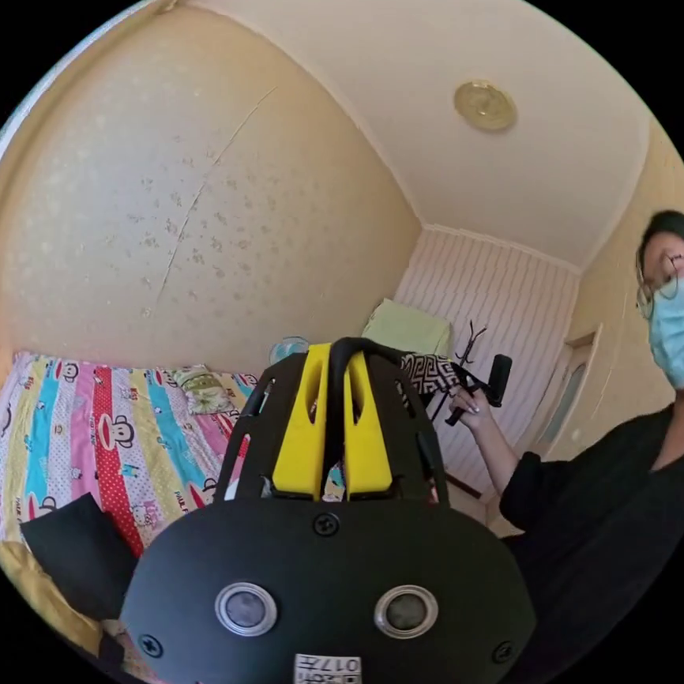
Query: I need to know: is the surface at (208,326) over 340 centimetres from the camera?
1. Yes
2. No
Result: 2.
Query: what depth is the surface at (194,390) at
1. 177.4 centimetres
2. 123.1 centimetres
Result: 2.
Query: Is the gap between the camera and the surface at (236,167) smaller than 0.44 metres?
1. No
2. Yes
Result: 1.
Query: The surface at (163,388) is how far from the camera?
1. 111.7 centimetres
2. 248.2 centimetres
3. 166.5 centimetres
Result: 1.
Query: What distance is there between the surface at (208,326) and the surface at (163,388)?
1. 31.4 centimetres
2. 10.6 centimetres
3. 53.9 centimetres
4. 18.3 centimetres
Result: 3.
